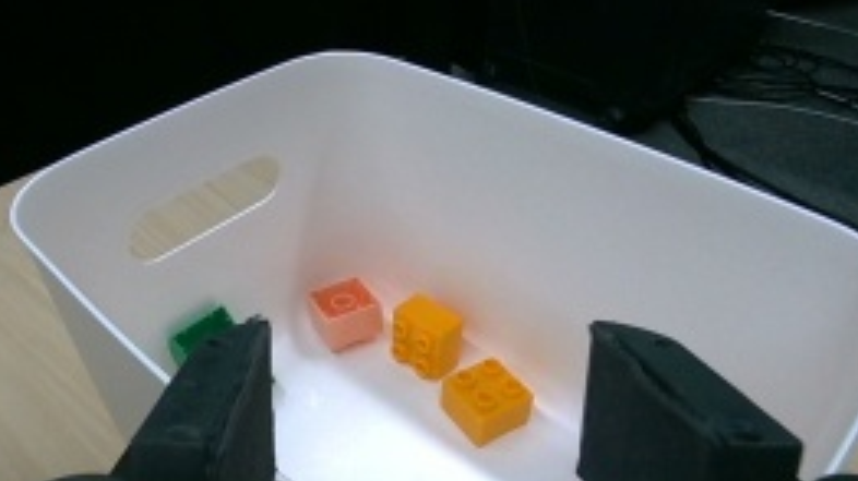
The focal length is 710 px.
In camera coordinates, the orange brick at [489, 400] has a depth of 332 mm.
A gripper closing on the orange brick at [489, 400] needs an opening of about 35 mm.
